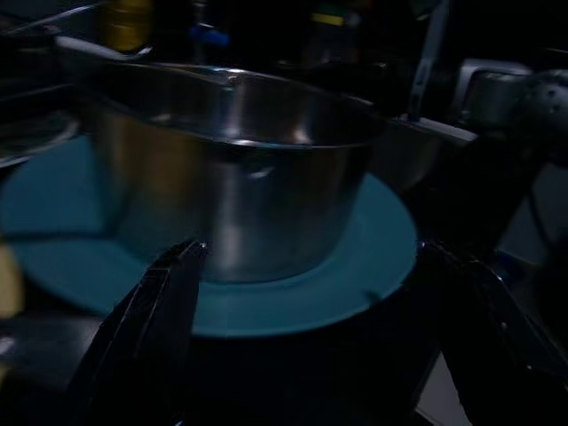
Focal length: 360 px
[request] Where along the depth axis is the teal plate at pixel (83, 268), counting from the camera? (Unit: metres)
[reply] ~0.146m.
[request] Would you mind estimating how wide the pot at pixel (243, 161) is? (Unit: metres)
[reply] ~0.122m.
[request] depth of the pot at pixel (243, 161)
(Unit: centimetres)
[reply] ~13.6cm.
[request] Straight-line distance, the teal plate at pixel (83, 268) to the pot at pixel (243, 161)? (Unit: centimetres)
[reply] ~8.1cm.
